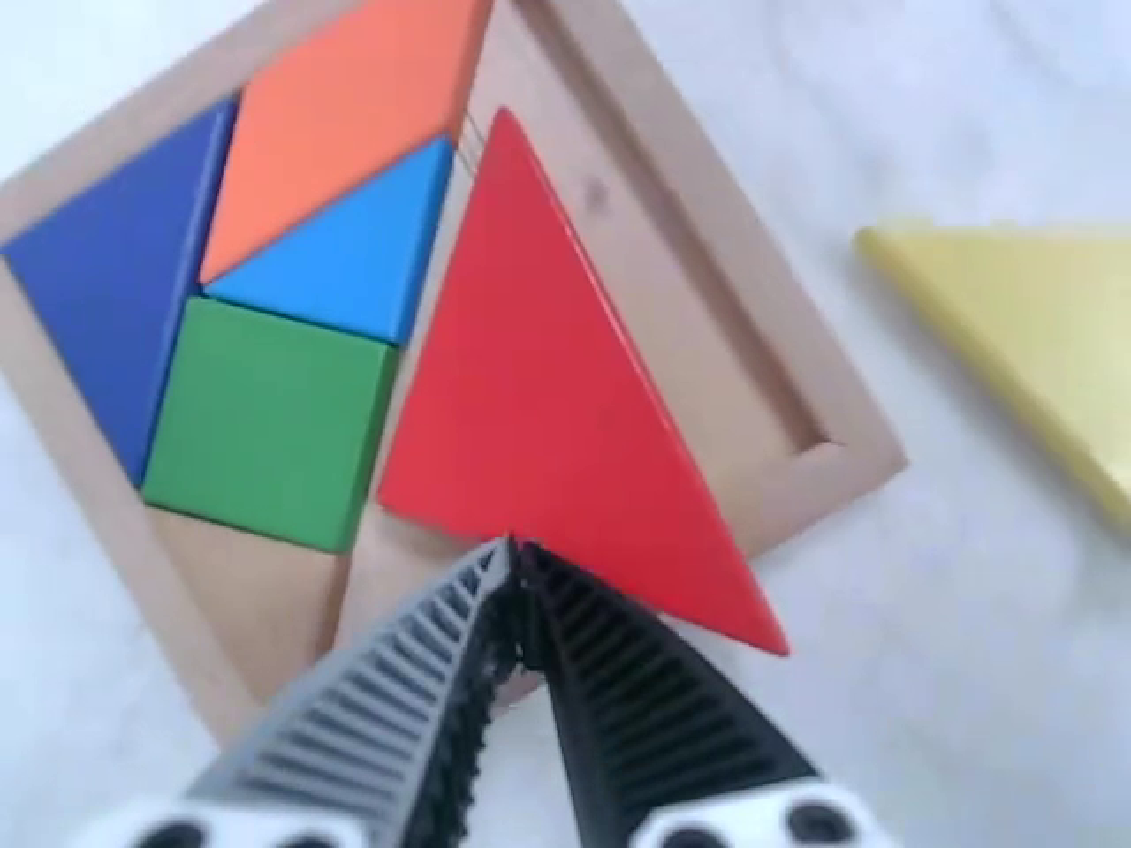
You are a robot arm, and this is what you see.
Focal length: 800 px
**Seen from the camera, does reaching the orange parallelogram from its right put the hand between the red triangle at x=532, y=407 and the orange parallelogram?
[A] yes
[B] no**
A

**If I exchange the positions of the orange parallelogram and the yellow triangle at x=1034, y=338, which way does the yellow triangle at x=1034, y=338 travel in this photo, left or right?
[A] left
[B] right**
A

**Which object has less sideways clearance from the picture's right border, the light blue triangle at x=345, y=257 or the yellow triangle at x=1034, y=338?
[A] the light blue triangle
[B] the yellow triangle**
B

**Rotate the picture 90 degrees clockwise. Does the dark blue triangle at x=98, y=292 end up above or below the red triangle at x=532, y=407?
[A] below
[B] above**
B

